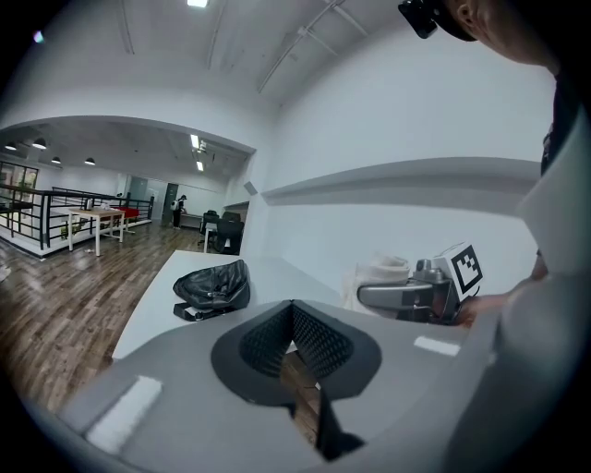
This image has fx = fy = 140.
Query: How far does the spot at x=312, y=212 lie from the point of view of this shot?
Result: About 116cm
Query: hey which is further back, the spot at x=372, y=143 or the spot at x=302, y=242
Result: The spot at x=302, y=242
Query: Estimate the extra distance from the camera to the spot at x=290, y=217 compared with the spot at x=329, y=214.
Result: About 44cm
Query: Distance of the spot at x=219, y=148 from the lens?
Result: About 316cm
